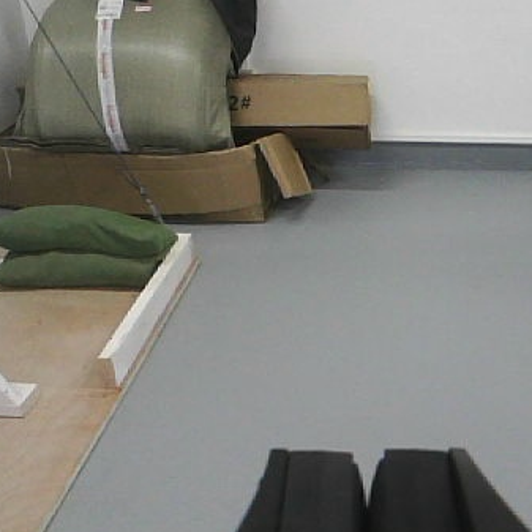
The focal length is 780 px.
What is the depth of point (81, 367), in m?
1.770
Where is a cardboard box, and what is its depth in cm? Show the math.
Pixel: (324, 111)
Endpoints: (299, 74), (299, 147)
Apparent size = 147 - 74 = 73 px
Real size ≈ 24.4 cm
Distance = focal length × real size / apparent size = 780 × 24.4 / 73 = 260.7 cm
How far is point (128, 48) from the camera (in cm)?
233.5
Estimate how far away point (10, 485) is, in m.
1.428
